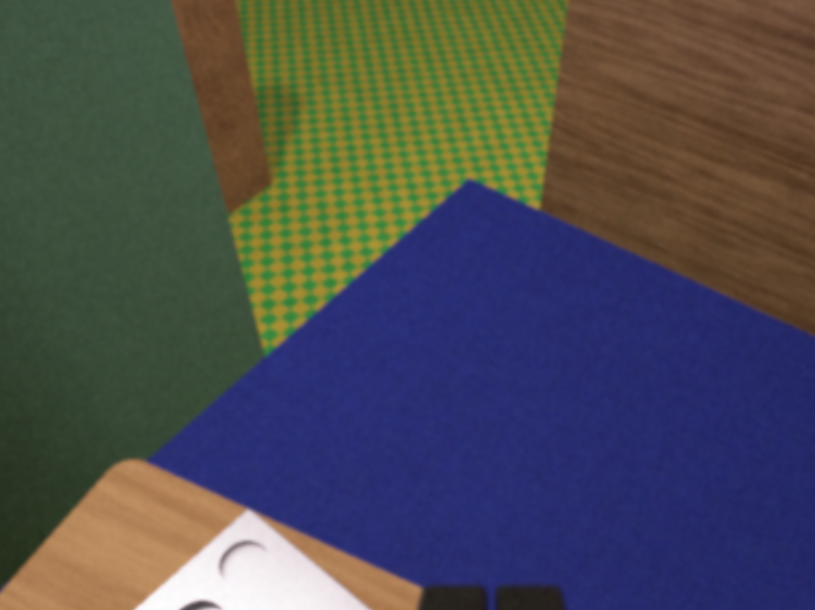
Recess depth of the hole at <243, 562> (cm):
0.4
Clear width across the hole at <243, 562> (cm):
2.1
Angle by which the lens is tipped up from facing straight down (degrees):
44
